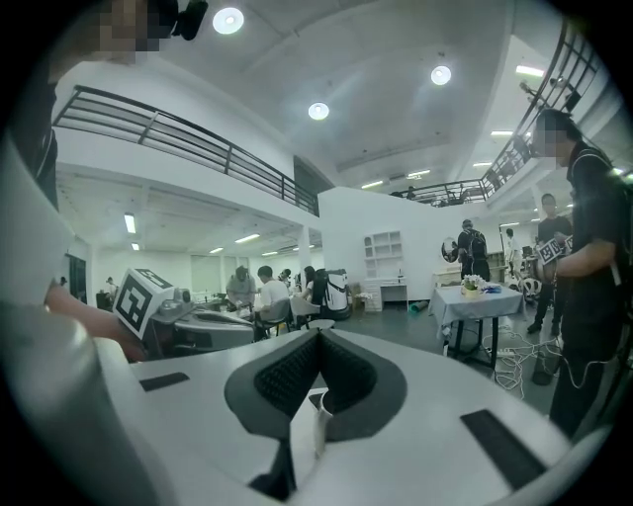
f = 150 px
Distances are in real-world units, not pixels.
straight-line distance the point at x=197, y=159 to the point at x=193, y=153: 0.4 ft
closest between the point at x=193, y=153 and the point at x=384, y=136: The point at x=193, y=153
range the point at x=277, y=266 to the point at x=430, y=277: 20.7 ft
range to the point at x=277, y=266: 23.8 ft
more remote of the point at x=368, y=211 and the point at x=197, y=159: The point at x=368, y=211
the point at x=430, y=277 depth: 11.0 ft
